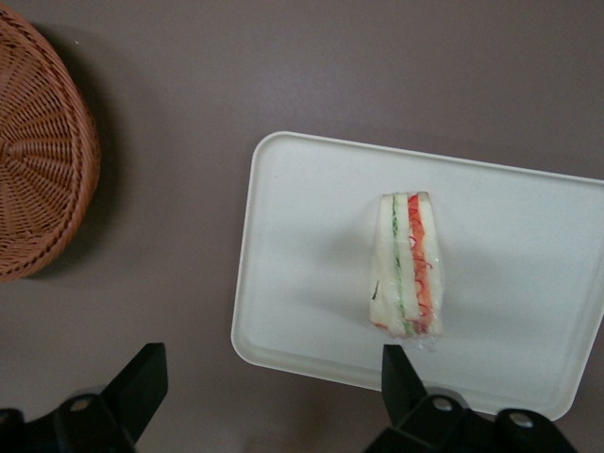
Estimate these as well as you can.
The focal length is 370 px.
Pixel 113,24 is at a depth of 15.1 inches.
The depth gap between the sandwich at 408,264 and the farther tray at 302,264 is 3.0 inches.
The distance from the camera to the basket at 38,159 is 16.0 inches.
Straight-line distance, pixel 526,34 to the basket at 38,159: 20.4 inches.
